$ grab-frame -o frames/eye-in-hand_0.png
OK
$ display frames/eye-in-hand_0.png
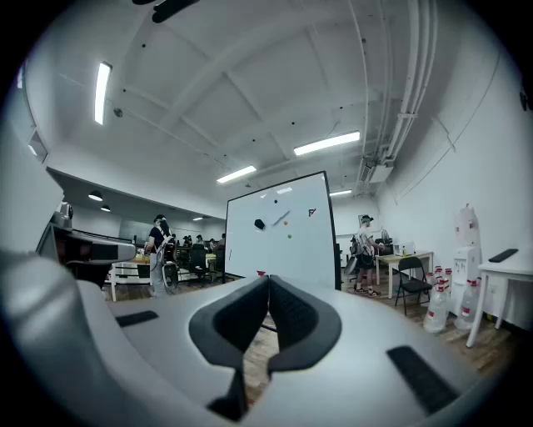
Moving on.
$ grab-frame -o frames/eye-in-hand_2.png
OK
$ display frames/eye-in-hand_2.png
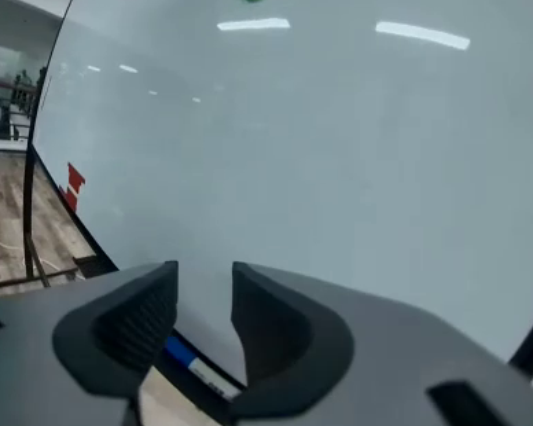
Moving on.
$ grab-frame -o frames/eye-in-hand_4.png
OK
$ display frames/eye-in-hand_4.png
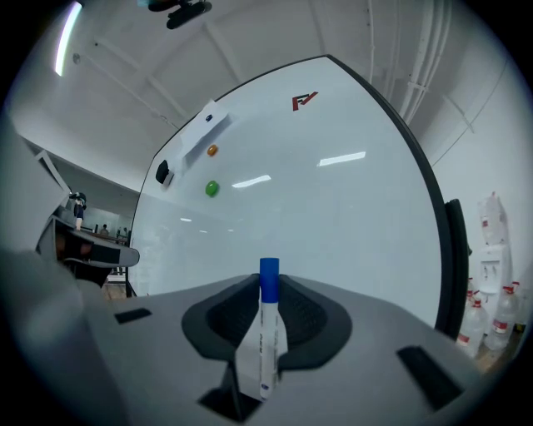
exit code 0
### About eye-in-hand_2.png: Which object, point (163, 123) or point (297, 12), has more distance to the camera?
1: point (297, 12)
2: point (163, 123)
2

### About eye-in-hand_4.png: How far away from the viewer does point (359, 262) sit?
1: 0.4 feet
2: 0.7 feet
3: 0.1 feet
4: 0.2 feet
1

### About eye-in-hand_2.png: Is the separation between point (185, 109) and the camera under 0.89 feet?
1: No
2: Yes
2

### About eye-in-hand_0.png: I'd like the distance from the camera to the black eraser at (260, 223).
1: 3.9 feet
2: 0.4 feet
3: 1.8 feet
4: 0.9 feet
1

